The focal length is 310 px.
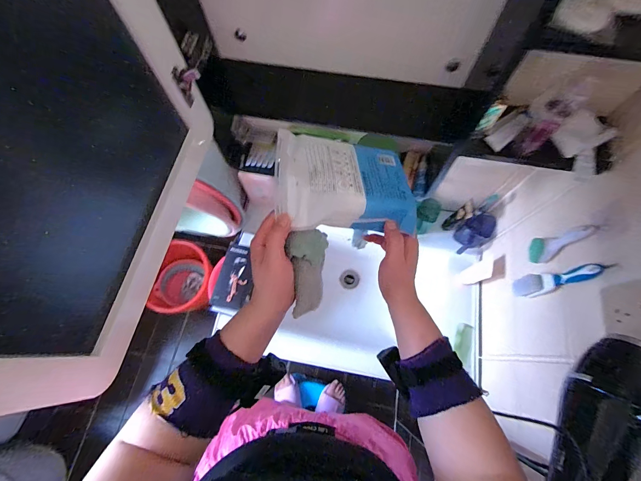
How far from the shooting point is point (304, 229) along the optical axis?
356 millimetres

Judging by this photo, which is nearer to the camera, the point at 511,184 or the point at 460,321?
the point at 511,184

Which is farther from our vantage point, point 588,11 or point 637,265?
point 637,265

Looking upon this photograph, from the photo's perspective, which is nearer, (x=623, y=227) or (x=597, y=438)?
(x=597, y=438)

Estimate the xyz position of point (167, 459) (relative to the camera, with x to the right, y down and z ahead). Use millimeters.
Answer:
(-168, 241, 340)

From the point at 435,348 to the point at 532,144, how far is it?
0.342 metres

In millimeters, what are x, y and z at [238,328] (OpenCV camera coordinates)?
(-95, 102, 356)

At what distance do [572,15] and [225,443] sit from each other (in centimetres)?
75.4

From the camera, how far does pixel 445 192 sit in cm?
80.1

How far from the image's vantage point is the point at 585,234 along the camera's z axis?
500mm

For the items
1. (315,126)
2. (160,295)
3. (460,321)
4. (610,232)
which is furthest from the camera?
(160,295)

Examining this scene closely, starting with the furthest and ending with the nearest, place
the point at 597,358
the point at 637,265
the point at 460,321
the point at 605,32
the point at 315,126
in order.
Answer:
1. the point at 460,321
2. the point at 315,126
3. the point at 637,265
4. the point at 597,358
5. the point at 605,32

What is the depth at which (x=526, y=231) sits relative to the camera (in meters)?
0.682

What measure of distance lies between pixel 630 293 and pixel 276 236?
1.523 feet

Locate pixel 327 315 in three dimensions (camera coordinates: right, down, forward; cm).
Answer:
(2.4, 24.2, 99.7)

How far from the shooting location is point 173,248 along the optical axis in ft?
5.362

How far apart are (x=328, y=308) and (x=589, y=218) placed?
69.4 cm

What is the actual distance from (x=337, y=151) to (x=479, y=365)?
68.4cm

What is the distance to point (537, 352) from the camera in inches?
23.14

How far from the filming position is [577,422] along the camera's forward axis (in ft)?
1.147

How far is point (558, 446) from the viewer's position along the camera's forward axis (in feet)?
1.127

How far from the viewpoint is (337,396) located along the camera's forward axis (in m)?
1.334

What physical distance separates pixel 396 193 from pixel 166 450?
39.5 centimetres
